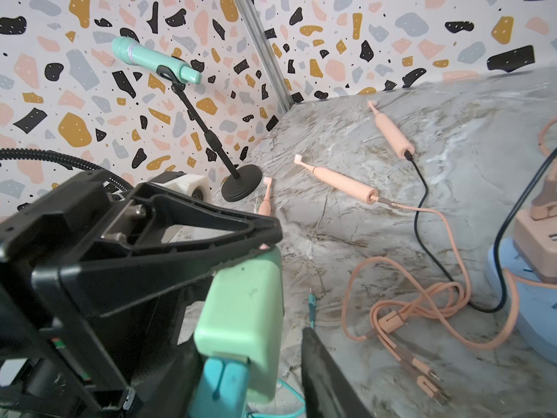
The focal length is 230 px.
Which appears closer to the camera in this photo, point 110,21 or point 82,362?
point 82,362

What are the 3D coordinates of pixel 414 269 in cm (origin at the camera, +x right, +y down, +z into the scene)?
(15.5, 6.5, 29.1)

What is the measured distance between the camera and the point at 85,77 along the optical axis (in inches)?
18.07

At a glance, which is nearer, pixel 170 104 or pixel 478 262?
pixel 478 262

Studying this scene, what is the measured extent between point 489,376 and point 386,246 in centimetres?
14.1

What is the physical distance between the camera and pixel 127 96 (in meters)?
0.516

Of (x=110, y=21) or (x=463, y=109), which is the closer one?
(x=463, y=109)

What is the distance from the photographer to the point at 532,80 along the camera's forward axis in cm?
40.2

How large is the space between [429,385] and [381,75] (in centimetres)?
58.8

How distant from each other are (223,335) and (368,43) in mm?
658

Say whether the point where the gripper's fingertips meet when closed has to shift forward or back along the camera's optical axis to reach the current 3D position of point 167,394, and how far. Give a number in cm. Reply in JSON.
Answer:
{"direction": "back", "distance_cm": 3.4}

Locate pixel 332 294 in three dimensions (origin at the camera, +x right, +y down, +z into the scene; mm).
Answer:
(67, 102, 310)

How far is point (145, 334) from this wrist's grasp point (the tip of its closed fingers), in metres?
0.064

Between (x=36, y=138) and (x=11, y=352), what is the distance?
54.5 centimetres

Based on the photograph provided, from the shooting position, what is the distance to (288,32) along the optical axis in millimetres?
643

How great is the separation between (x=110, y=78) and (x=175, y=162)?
22.4 cm

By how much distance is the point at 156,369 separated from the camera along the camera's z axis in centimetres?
10.2

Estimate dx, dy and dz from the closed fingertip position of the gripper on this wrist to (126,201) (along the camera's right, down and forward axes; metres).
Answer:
(-0.060, -0.053, 0.006)

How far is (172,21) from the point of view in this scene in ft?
1.790

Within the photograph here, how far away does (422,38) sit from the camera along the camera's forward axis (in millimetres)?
497

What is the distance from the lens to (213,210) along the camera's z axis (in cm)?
11.4

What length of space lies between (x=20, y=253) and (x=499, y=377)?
0.318 meters

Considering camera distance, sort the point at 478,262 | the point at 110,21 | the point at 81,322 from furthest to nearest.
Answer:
the point at 110,21, the point at 478,262, the point at 81,322

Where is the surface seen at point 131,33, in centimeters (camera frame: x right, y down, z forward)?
(-33.7, -37.1, 49.6)

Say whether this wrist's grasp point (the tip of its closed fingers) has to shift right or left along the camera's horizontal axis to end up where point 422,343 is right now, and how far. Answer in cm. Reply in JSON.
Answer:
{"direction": "right", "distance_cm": 14.6}

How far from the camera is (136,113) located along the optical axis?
0.535m

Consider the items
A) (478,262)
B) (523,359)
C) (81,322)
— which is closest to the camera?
(81,322)
